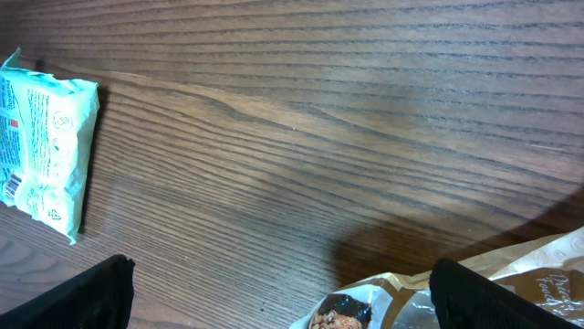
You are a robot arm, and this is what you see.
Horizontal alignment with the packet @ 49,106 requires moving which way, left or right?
left
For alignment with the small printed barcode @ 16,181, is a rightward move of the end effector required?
nope
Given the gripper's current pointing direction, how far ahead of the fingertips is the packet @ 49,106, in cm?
11.7 centimetres
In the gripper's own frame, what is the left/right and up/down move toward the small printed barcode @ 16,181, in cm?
left 21.0 centimetres; down 3.5 centimetres
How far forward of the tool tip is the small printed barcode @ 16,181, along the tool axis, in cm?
12.6 centimetres
